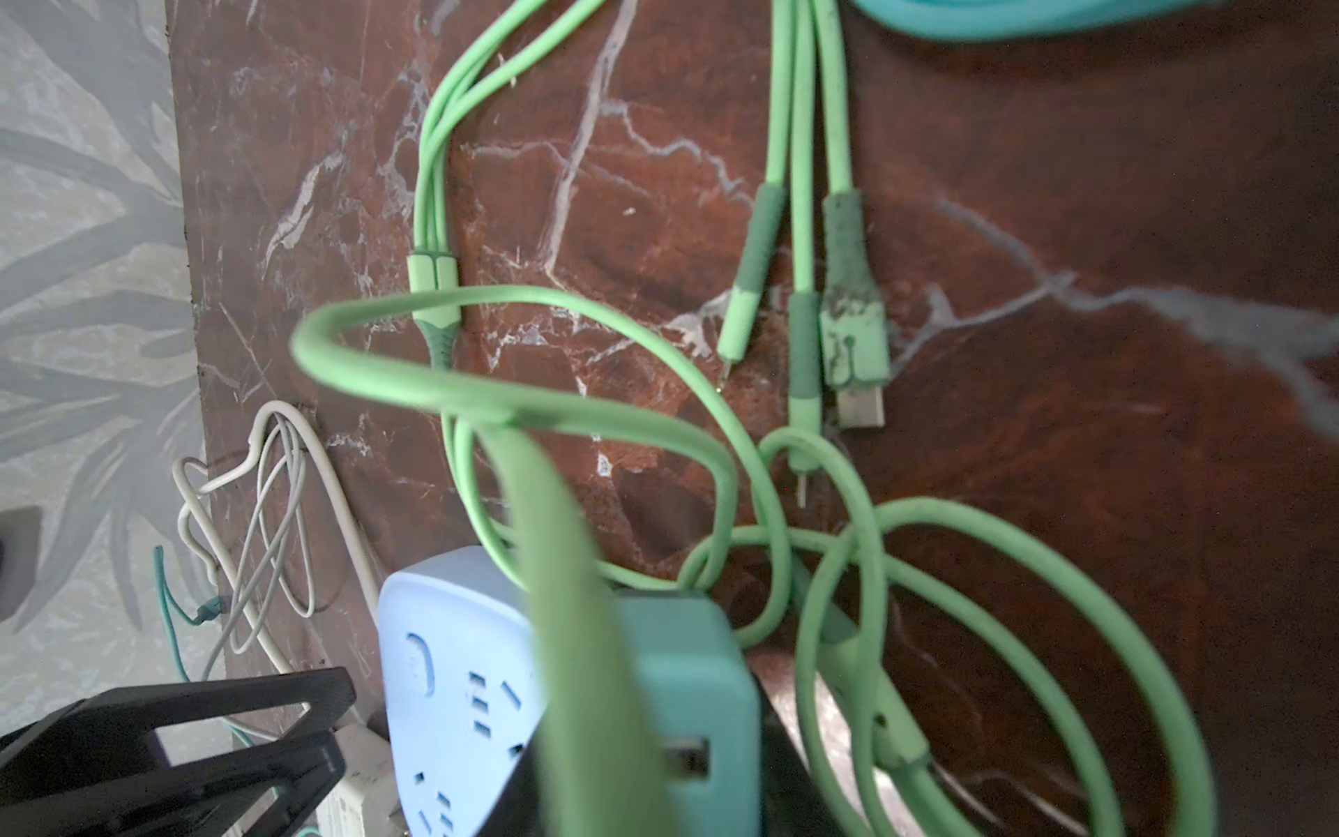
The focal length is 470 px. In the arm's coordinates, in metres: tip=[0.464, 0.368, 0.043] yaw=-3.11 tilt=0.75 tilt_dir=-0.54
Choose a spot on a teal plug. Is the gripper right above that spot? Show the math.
Teal plug: at (689, 696)
Where the gripper would land: (714, 633)
Error right in the image ~ 0.022 m, after correcting for the viewing angle (in raw pixels, the point is left of the landing spot)
Error up in the image ~ 0.018 m, after correcting for the viewing angle (in raw pixels, the point is below the landing spot)
Image right, in the arm's axes = (cos(yaw), sin(yaw)) = (cos(-3.11), sin(-3.11)) = (-1.000, -0.032)
Image up, in the arm's axes = (-sin(yaw), cos(yaw)) = (0.032, -1.000)
Move = error right * image right + error up * image up = 0.022 * (-1.000, -0.032) + 0.018 * (0.032, -1.000) = (-0.021, -0.019) m
New position = tip + move = (0.464, 0.368) + (-0.021, -0.019) = (0.443, 0.349) m
Length of the move = sqrt((-0.021)**2 + (-0.019)**2) = 0.028 m
Lined up (within 0.02 m)? 0.028 >= 0.02, so no
